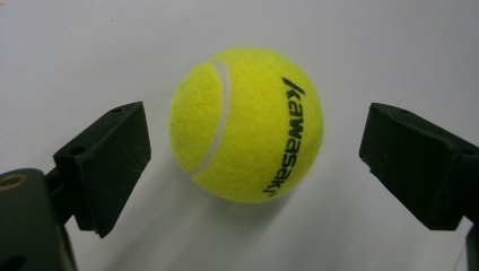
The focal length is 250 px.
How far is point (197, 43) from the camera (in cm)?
16.5
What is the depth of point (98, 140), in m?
0.069
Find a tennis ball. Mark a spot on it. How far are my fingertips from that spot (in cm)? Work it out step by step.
Where the fingertips would meet: at (250, 124), depth ~ 10.8 cm
Tennis ball: at (246, 116), depth ~ 7.8 cm
Forward = object depth - fingertip depth = 7.8 - 10.8 = -3.0 cm
Right of the fingertips ~ -0.2 cm
Down from the fingertips ~ -0.1 cm
Total distance = sqrt(forward**2 + right**2 + down**2) = sqrt((-3.0)**2 + (-0.2)**2 + (-0.1)**2) = 3.0 cm
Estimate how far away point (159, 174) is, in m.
0.127
